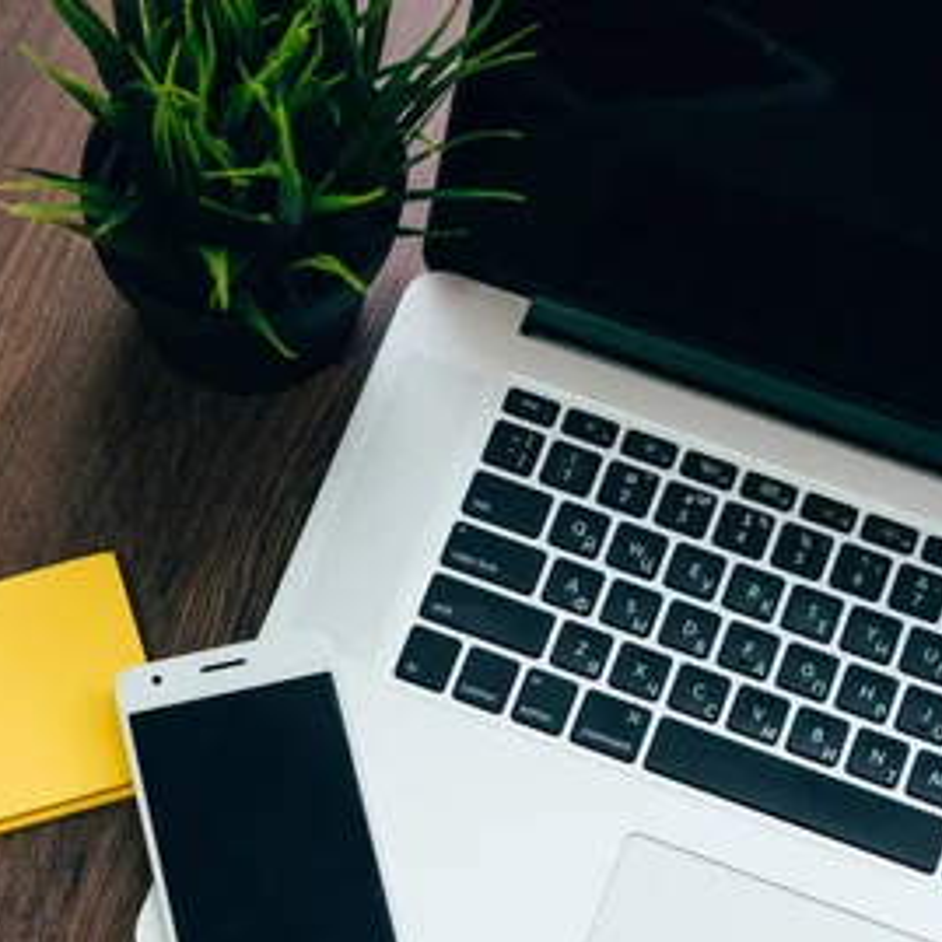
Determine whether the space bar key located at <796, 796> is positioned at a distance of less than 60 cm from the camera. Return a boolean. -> false
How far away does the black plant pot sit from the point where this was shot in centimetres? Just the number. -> 85.7
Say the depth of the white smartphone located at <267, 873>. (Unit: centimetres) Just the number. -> 86.7
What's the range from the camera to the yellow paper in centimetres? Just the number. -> 89.3
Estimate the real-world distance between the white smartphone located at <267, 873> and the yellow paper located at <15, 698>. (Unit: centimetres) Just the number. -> 9.7
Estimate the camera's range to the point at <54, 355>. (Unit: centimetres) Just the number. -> 92.4
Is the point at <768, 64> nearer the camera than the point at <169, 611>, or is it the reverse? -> point at <768, 64>
